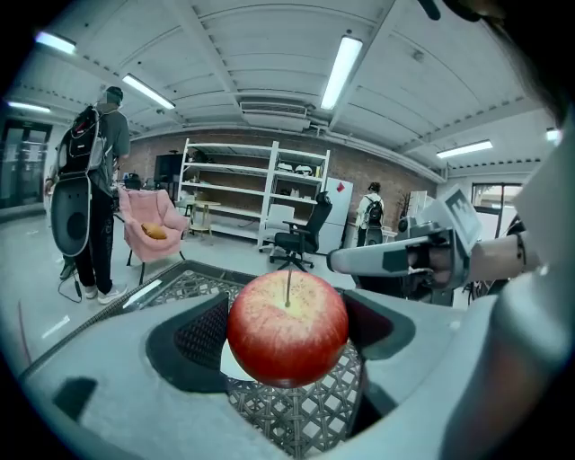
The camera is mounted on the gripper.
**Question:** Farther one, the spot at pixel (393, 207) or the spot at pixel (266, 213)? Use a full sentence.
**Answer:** Seen from the camera, of the spot at pixel (393, 207) and the spot at pixel (266, 213) the further one is the spot at pixel (393, 207).

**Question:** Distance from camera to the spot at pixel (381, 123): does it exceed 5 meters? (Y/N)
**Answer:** N

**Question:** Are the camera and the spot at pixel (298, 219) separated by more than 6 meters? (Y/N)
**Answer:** N

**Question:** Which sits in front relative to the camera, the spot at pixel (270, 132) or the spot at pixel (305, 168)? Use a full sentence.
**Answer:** Comparing the spot at pixel (270, 132) with the spot at pixel (305, 168), the nearer to the camera is the spot at pixel (305, 168).

